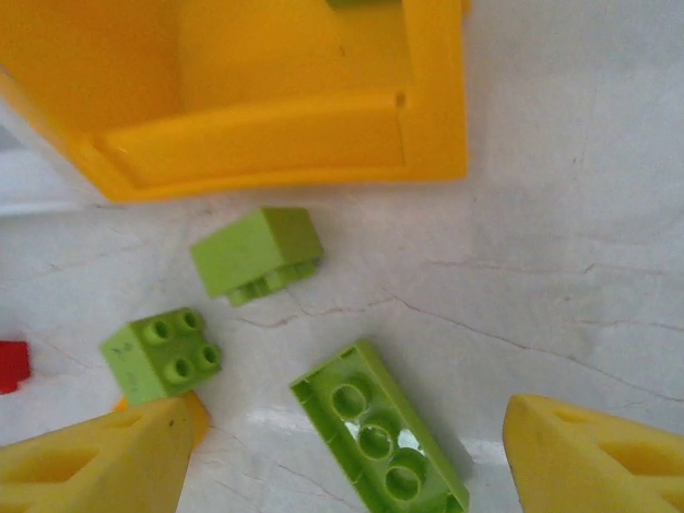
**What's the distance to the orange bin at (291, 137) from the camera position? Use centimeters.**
11.3

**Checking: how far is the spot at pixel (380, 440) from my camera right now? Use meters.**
0.147

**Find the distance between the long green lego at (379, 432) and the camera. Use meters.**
0.148

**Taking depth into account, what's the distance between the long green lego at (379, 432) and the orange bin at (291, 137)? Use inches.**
4.0

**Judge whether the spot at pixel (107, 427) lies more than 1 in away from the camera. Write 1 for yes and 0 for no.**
1

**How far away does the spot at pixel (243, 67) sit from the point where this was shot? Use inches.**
6.2

